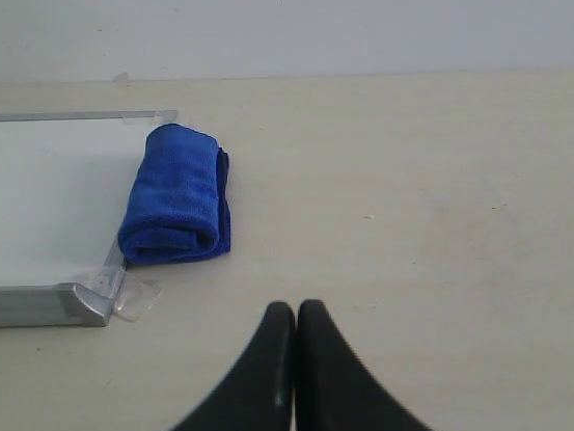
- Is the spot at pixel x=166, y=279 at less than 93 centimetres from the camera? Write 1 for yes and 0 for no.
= 1
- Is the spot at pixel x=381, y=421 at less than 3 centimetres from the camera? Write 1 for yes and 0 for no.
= 0
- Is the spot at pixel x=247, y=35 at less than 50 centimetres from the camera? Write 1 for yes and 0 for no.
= 0
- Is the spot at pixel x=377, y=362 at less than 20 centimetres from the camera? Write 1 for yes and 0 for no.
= 0
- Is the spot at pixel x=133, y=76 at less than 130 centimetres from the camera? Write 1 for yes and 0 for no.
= 1
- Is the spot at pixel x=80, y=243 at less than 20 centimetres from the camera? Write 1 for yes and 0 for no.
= 0
